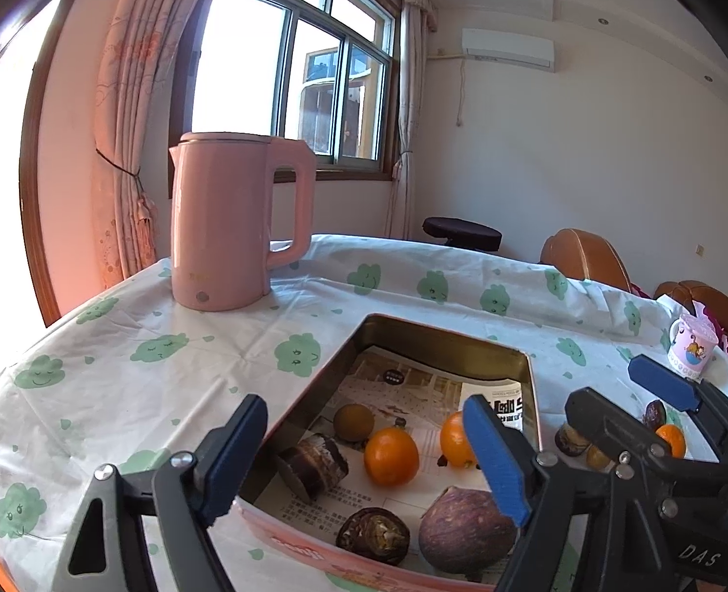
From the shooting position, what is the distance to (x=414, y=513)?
0.140m

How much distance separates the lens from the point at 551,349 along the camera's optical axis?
322mm

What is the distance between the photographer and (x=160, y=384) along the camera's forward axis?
0.692 feet

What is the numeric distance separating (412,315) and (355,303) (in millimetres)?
72

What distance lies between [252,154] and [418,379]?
0.978 ft

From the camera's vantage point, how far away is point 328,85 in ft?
4.976

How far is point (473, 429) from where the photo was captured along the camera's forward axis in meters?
0.097

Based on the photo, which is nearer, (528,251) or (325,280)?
(325,280)

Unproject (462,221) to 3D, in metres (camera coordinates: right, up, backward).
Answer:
(0.799, 0.620, -2.294)

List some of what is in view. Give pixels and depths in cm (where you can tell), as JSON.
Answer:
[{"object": "big purple-brown fruit", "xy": [465, 530], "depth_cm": 9.0}, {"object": "pink tin", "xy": [446, 337], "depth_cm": 25.3}, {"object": "small brown fruit", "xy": [354, 421], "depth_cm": 18.2}, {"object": "dark stool", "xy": [463, 230], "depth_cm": 198.3}, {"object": "pink kettle", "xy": [236, 230], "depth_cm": 32.4}, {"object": "patterned cup", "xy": [690, 347]}]

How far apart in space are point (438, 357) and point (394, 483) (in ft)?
0.456

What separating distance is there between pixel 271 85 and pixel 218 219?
1310 mm

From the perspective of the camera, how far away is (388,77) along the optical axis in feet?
6.255

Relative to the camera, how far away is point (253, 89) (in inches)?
42.63

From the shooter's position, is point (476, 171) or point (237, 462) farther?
point (476, 171)

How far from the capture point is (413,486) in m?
0.158

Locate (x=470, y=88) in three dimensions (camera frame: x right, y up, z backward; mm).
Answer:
(903, 1806, -1999)

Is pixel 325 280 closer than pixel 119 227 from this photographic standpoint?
Yes
